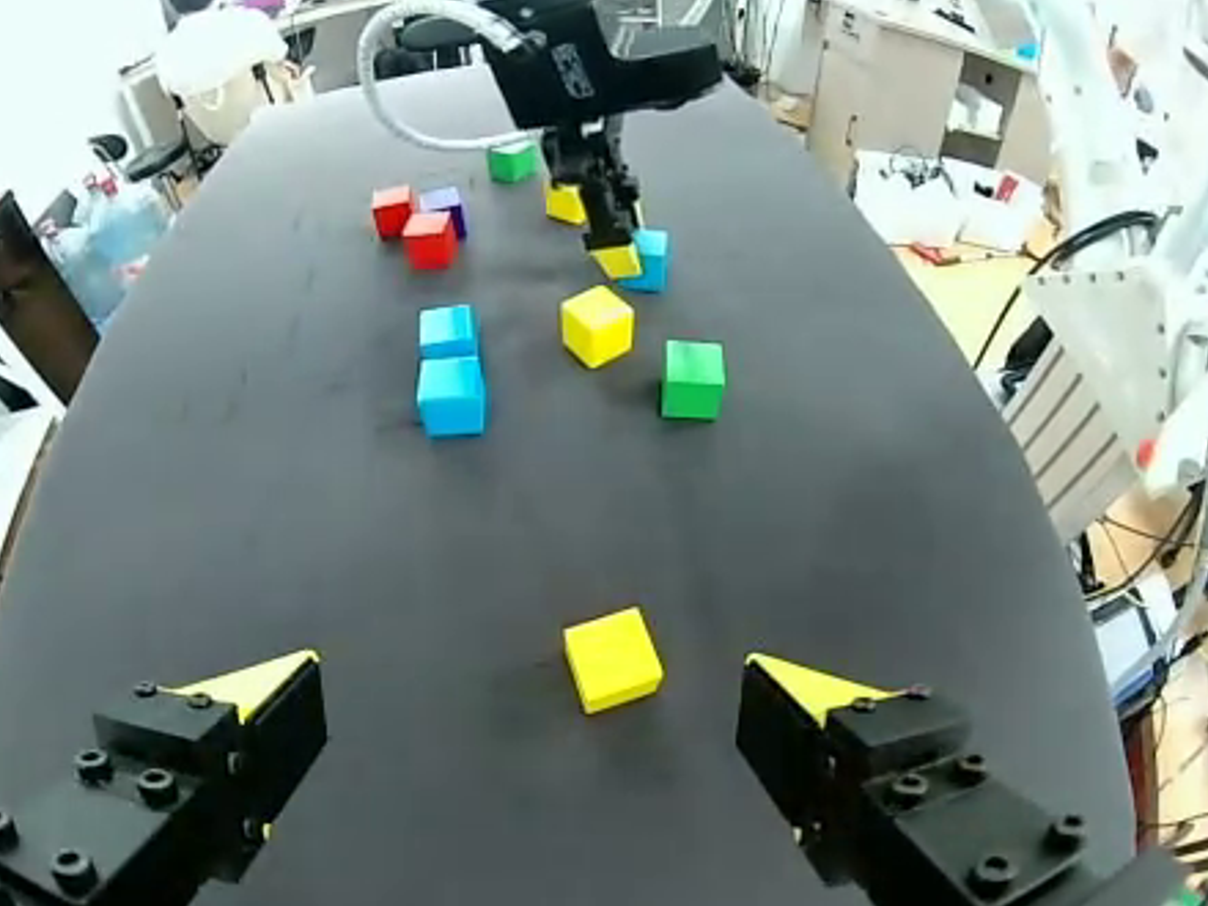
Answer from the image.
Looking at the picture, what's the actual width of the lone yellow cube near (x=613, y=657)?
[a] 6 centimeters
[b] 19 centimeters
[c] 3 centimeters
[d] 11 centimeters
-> c
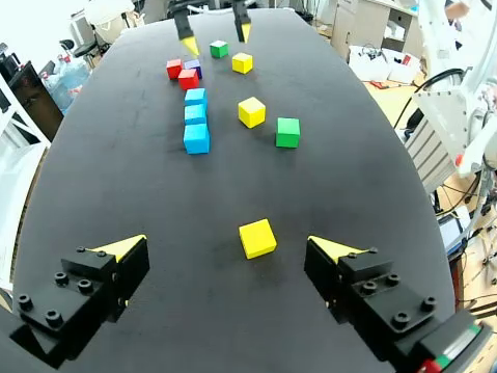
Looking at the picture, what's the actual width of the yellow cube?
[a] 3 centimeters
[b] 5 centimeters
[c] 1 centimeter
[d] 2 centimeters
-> a
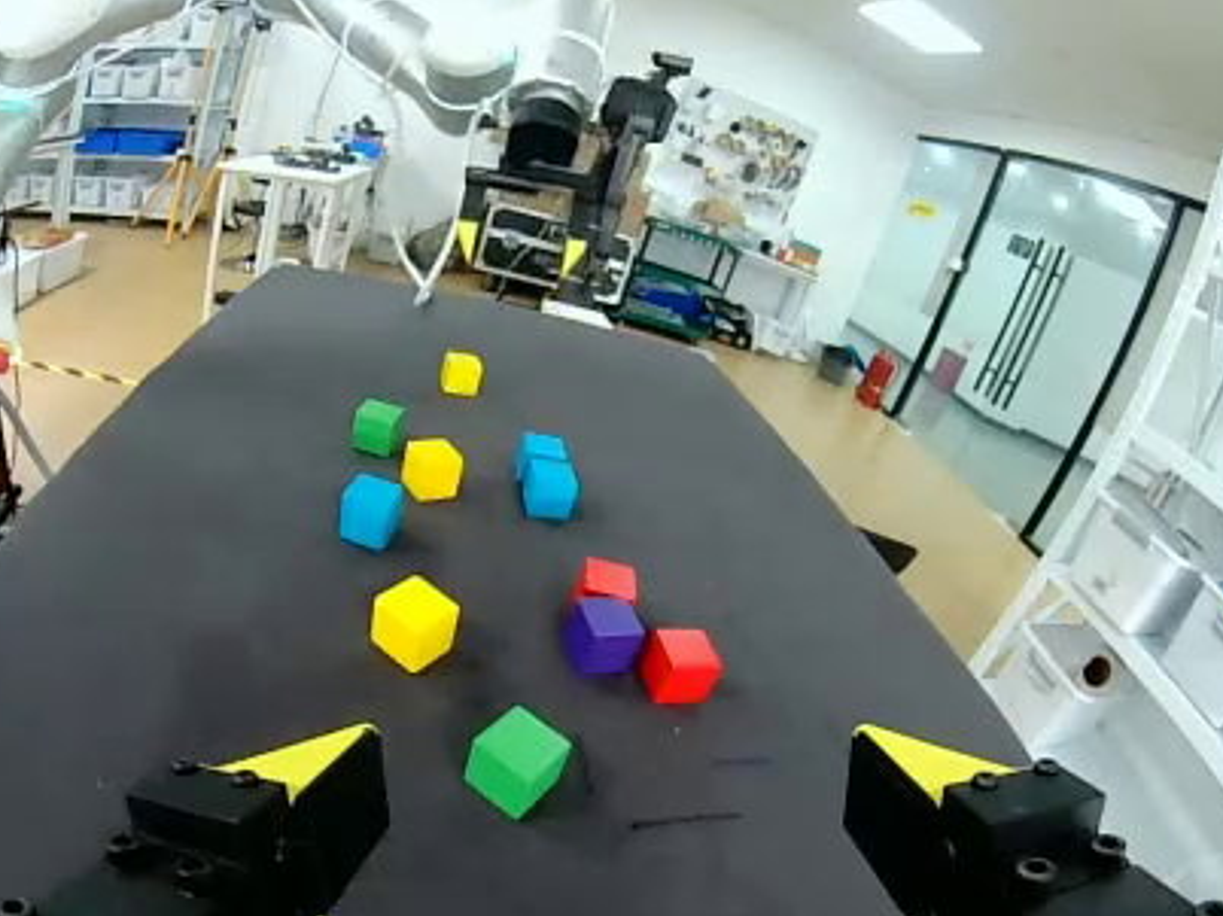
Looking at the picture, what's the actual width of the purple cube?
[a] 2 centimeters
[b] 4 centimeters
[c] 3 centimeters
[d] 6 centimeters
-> b
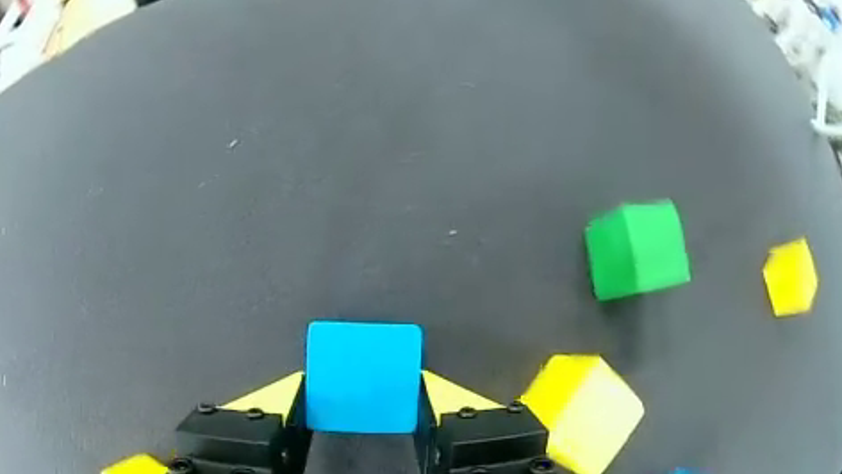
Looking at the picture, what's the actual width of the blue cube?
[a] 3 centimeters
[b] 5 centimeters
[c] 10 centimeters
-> a
